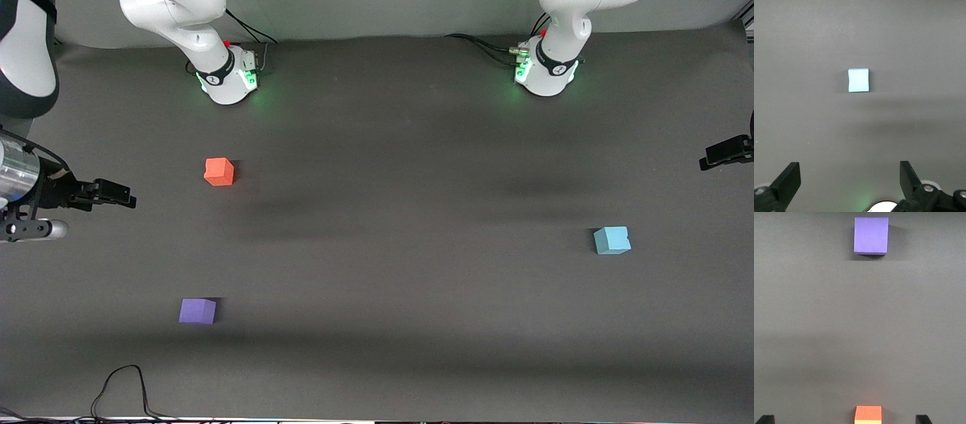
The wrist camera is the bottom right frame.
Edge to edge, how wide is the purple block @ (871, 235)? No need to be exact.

~6 cm.

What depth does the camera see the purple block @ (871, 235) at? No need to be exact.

~43 cm.

